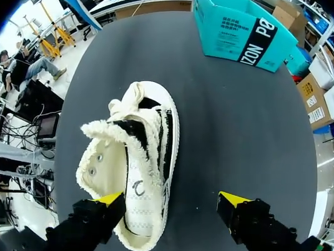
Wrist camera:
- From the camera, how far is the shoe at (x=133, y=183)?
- 18.3 cm
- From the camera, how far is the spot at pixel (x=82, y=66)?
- 30.9 cm
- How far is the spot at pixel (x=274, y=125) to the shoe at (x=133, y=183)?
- 30.6 cm
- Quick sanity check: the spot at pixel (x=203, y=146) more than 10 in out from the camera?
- No
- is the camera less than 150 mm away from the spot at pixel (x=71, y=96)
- No
